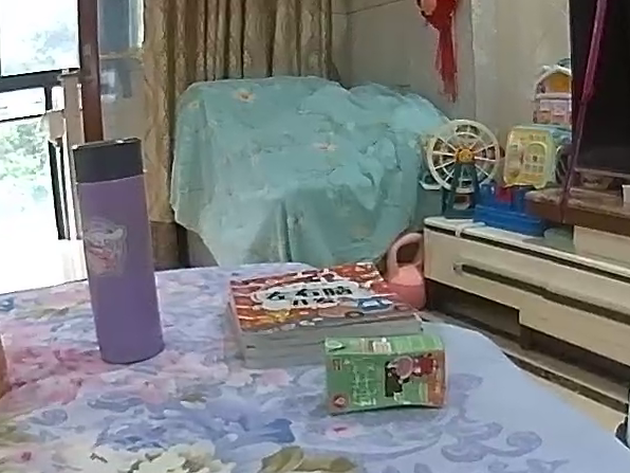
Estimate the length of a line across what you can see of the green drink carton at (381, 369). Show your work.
Physical size ≈ 8.3 cm
Endpoints: (326, 373), (445, 366)
Size in the image = sqrt((445 - 326)^2 + (373 - 366)^2) = 119 px
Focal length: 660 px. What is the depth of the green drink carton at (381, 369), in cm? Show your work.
Distance from the camera = focal length * physical size / size in the image = 660 * 8.3 / 119 = 46.0 cm
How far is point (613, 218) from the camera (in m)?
1.481
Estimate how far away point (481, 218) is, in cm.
195.7
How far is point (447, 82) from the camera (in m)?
2.218
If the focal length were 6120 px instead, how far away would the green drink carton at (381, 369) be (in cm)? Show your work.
Distance from the camera = focal length * physical size / size in the image = 6120 * 8.3 / 119 = 426.9 cm
